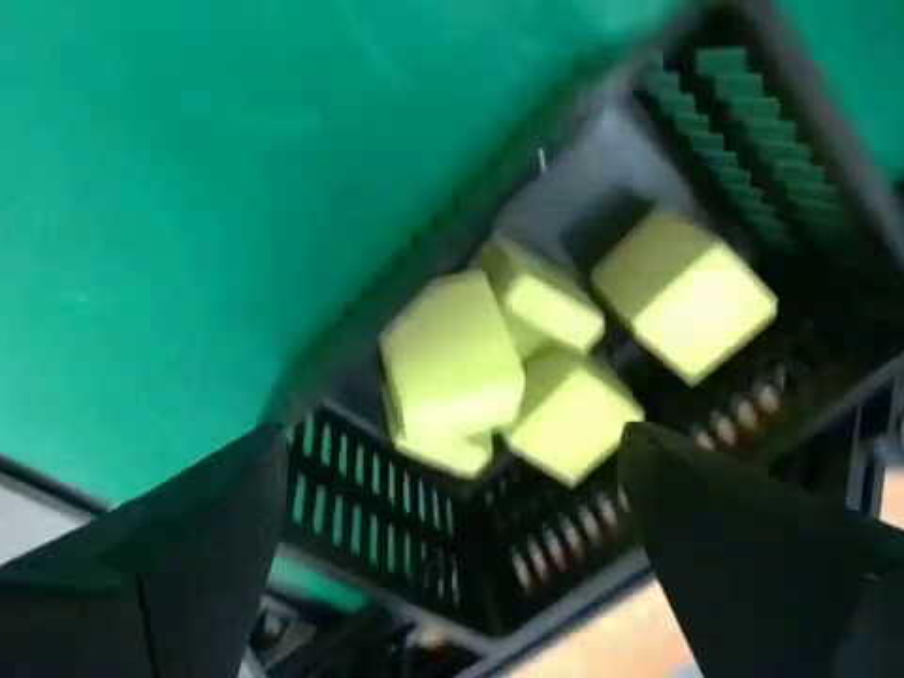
Width-wise, the yellow-green block seen at <690, 300> comes in at 45 millimetres.
